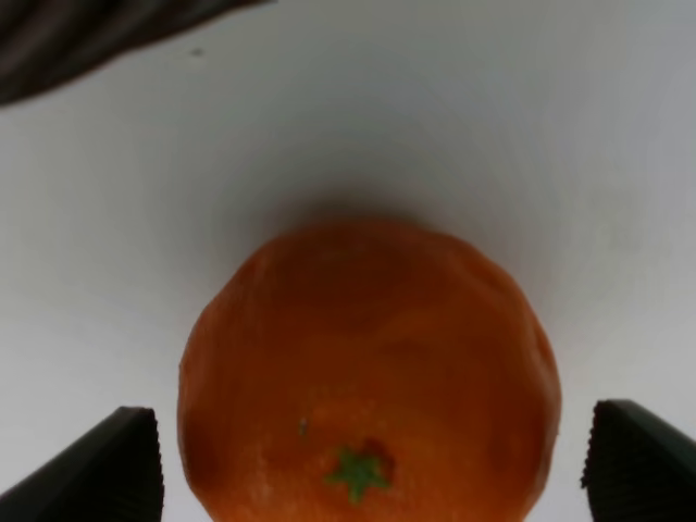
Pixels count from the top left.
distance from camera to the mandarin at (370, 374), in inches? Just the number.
4.2

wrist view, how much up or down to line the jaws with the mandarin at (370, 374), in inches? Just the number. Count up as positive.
0.7

